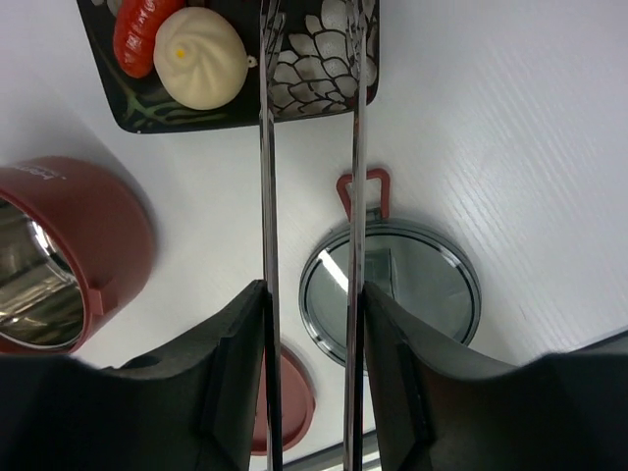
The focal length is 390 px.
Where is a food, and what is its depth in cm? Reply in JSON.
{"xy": [201, 61], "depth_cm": 22.5}
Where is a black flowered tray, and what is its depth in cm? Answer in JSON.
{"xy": [315, 83], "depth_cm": 24.4}
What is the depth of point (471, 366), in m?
0.07
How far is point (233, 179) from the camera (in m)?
0.30
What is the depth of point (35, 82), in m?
0.30
